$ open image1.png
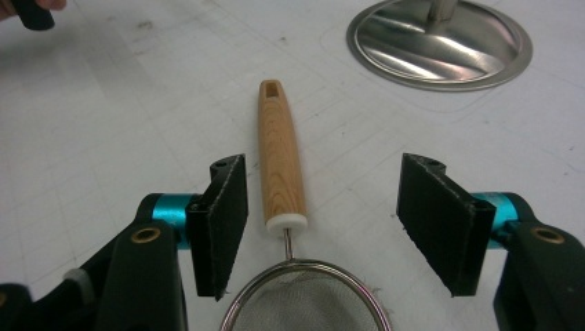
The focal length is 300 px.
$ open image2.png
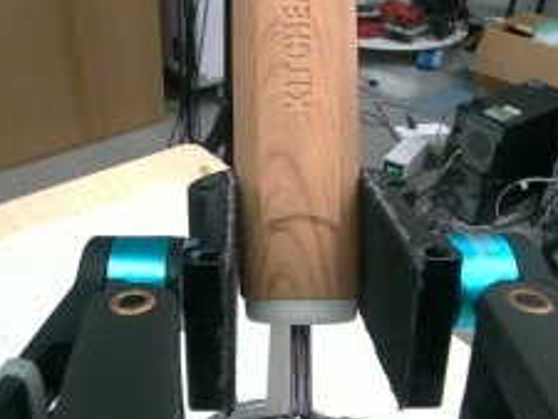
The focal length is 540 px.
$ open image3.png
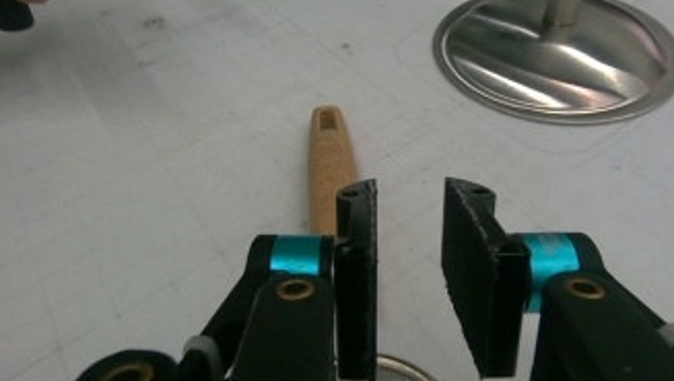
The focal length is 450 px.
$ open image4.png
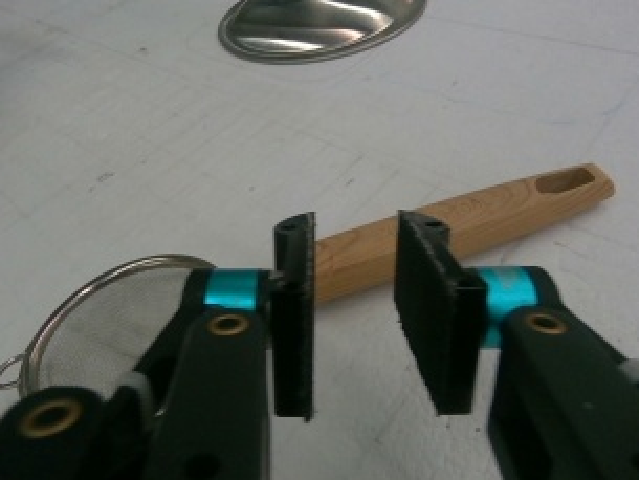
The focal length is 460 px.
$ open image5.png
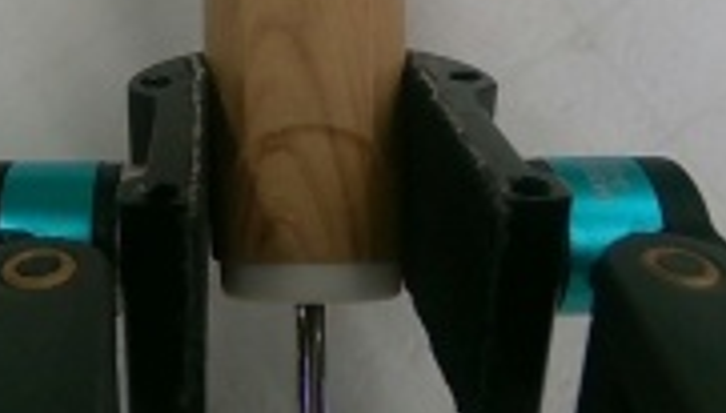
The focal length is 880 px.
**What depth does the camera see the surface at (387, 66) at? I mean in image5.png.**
~3.4 in

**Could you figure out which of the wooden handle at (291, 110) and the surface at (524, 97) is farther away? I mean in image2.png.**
the surface at (524, 97)

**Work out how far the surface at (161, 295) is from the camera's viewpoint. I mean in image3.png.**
~7.7 in

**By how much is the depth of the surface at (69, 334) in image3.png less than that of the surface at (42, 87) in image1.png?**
2.9 in

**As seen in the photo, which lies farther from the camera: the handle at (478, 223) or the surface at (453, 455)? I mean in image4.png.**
the handle at (478, 223)

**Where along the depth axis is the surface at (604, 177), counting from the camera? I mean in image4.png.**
~6.4 in

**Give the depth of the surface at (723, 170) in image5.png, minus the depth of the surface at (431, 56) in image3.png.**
-5.9 in

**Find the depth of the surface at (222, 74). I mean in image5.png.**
~3.4 in

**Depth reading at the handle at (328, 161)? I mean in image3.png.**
~8.3 in

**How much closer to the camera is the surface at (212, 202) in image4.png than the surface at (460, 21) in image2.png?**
117.7 in

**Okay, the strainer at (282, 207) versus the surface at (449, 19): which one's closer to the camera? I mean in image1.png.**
the strainer at (282, 207)

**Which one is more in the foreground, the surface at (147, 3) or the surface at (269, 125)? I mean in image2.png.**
the surface at (269, 125)

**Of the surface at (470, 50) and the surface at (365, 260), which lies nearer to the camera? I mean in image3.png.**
the surface at (365, 260)

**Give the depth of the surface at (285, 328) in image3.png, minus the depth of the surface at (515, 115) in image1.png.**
-5.5 in

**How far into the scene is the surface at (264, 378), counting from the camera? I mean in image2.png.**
~18.1 in

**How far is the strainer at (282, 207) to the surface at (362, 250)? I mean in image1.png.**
~1.8 in

